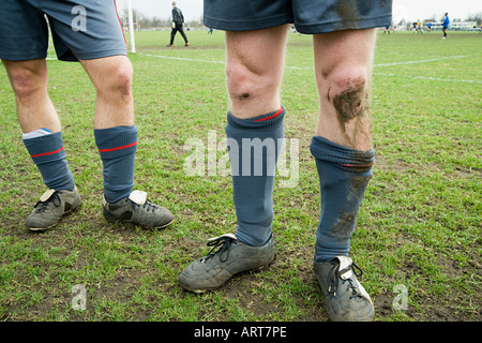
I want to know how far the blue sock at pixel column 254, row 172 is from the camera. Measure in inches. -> I'd estimate 49.5 in.
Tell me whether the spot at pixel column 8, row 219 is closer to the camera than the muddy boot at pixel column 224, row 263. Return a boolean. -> False
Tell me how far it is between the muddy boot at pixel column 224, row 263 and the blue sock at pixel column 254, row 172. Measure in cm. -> Looks like 24.9 cm.
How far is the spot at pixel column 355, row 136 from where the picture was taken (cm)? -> It's about 112.7 cm away.
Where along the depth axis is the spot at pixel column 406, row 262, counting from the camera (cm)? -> About 135.9 cm from the camera.
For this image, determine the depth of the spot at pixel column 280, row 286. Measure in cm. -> I'd estimate 126.7 cm.
